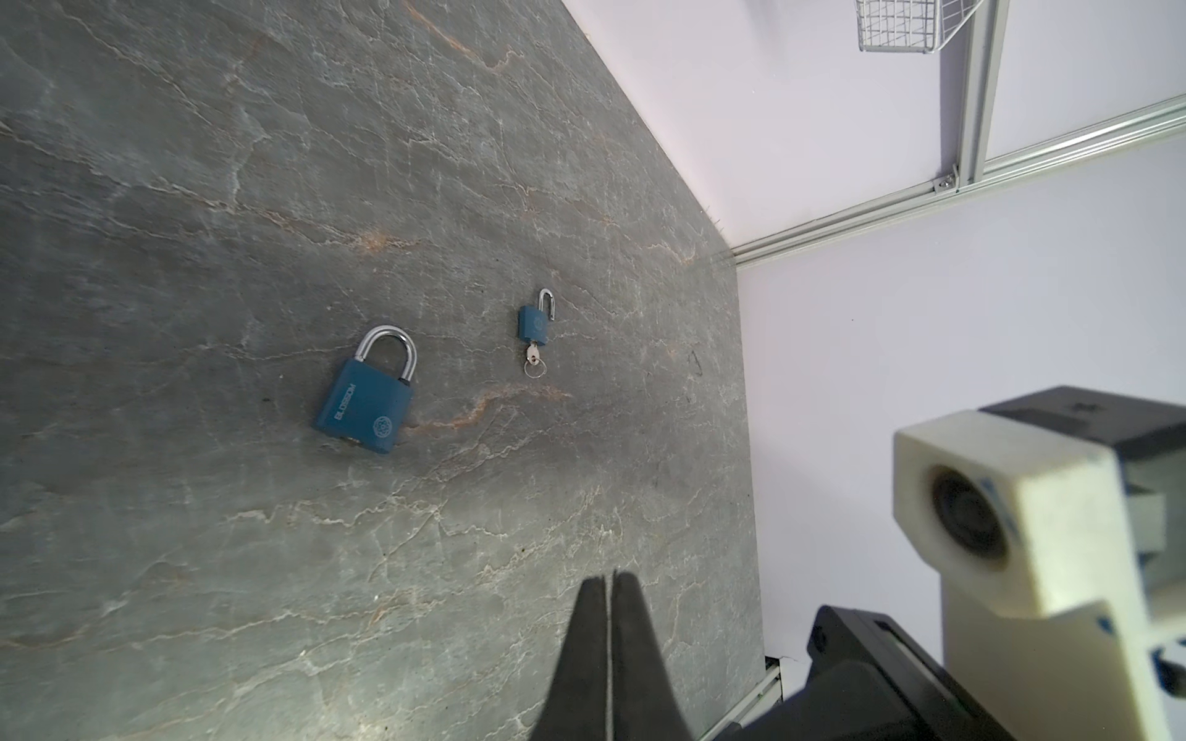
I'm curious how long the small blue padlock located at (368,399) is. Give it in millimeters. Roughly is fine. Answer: 64
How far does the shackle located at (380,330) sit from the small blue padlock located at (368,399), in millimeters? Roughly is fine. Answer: 38
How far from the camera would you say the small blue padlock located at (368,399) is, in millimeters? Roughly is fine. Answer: 211
